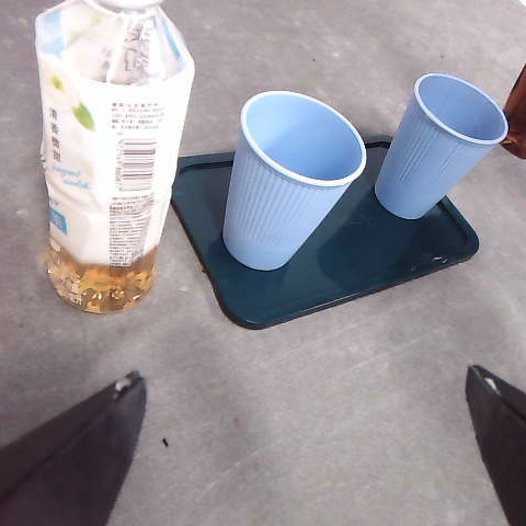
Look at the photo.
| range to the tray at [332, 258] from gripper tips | 28.8 cm |
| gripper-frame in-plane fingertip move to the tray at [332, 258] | 2.0 cm right; 6.8 cm down |
